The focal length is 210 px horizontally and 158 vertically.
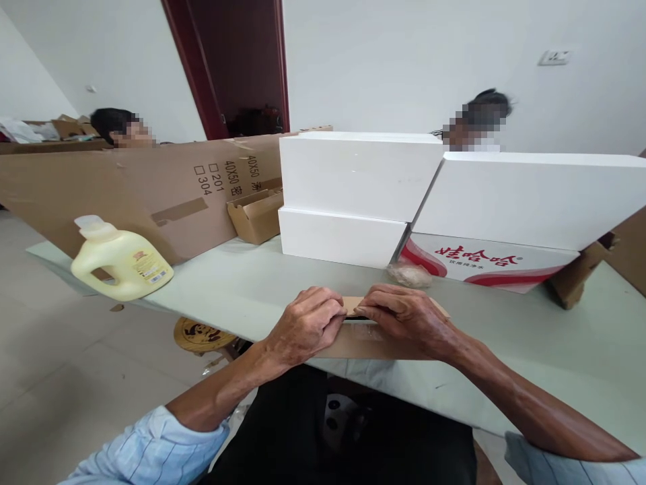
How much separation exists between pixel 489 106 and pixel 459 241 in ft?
3.292

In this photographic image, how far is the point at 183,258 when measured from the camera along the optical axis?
0.651m

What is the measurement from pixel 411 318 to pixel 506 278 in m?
0.531

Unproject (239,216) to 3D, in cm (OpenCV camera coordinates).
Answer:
(-28.5, -11.7, 70.1)

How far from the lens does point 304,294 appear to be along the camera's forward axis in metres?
0.289

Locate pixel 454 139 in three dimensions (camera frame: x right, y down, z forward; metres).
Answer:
(0.701, -0.732, 1.198)

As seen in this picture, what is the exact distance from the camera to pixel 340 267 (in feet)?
2.251

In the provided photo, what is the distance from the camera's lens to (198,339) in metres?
0.689

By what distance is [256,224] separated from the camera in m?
0.719

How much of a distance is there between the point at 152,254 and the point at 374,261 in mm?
616

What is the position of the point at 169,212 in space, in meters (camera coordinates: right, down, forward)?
(-0.424, -0.109, 0.557)

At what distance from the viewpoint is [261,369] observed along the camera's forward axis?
0.244 m

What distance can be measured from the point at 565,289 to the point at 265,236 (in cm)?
85.7

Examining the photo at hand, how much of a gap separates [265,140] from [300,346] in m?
0.750

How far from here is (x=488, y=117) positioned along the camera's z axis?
1.025 meters

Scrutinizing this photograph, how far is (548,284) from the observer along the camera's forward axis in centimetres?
63.2

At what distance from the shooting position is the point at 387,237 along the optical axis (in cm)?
58.8

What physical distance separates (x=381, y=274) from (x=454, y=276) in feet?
0.689
